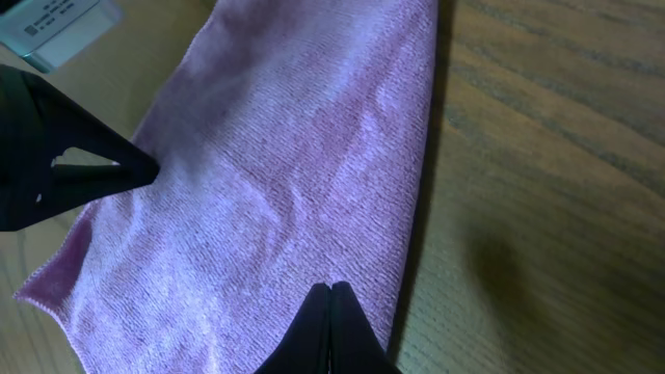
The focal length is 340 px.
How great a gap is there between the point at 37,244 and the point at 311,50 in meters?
0.262

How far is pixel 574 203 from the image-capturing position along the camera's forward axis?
128 mm

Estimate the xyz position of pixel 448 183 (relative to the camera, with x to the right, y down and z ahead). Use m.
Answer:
(0.052, -0.001, 0.148)

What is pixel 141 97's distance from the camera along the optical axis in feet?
0.799

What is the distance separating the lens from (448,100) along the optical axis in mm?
155

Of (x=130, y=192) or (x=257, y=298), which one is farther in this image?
(x=130, y=192)

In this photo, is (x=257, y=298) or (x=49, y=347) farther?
(x=49, y=347)

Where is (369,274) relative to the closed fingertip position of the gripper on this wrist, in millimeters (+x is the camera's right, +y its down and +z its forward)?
(18, 5, 56)

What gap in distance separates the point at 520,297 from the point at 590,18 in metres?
0.117

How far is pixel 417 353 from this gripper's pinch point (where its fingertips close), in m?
0.068

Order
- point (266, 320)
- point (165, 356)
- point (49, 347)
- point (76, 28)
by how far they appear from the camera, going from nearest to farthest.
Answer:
1. point (76, 28)
2. point (266, 320)
3. point (165, 356)
4. point (49, 347)

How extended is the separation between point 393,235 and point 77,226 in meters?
0.218

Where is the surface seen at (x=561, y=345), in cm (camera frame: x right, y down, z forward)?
(8.4, 5.8, 12.1)

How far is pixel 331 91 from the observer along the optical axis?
0.177m

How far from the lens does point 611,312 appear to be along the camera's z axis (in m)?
0.117

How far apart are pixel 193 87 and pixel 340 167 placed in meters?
0.120

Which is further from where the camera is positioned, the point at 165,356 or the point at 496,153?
the point at 165,356

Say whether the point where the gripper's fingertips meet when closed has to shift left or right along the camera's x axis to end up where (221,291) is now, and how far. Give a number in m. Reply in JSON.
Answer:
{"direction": "left", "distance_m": 0.056}

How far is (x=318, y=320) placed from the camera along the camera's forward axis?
7.0 cm

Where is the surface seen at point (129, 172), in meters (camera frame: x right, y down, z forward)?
(-0.121, -0.008, 0.203)

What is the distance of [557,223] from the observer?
12.9 centimetres

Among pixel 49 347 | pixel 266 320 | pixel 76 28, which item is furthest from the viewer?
pixel 49 347

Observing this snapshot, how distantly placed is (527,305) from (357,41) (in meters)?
0.144

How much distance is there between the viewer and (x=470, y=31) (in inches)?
6.15

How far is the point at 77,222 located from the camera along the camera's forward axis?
0.232 metres

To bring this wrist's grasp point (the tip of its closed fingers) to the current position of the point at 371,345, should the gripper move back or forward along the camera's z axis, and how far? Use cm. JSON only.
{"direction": "back", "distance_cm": 3.4}
